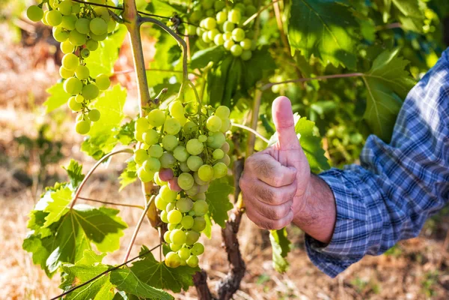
Please report the distance between the lens and the green vine leaf at (x=386, y=92).
Answer:
~105.3 cm
Taking 30 cm as the threshold, is the bunch of grapes at (x=182, y=171) beyond it from the camera? Yes or no?
Answer:
yes
Quick one: depth of the spot at pixel (x=336, y=52)?
Answer:
~98.5 cm
Tell me the distance from the viewpoint to the spot at pixel (x=252, y=19).
Answer:
~96.8 cm
Which is closer to the camera if you compare the spot at pixel (x=352, y=193) and the spot at pixel (x=173, y=197)?
Answer:
the spot at pixel (x=173, y=197)
How distant is the spot at pixel (x=336, y=52) from the bunch of grapes at (x=182, y=171)?
Answer:
~32.5 cm
